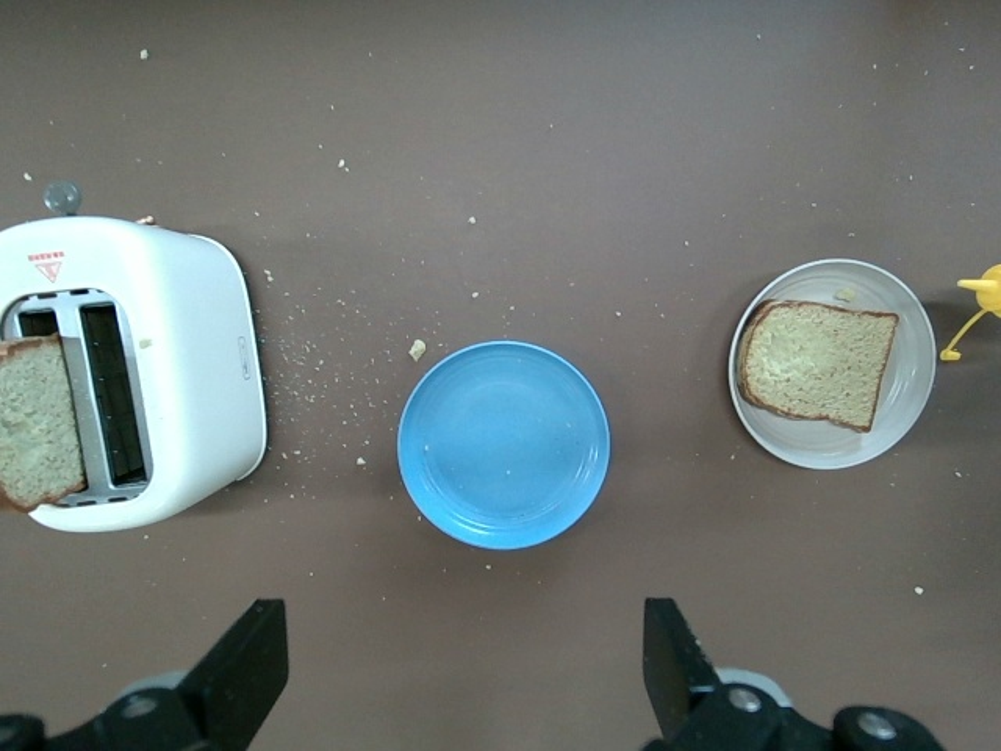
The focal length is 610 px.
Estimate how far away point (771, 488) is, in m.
0.601
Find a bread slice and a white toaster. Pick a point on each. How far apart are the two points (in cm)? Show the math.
Bread slice: at (810, 359), depth ≈ 56.5 cm
White toaster: at (147, 304), depth ≈ 41.2 cm
Difference across the image ≈ 53.2 cm
Depth difference = 56.5 - 41.2 = 15.3 cm
Distance = √(difference across the image² + depth difference²) = √(53.2² + 15.3²) = 55.4 cm
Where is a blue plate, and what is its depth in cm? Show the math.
Location: (505, 449)
Edges: (398, 445), (609, 445)
Span in the image = 609 - 398 = 211 px
Physical span ≈ 19.9 cm
Distance = focal length × physical span / span in the image = 610 × 19.9 / 211 = 57.5 cm
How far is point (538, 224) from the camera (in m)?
0.569
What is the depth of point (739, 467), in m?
0.598
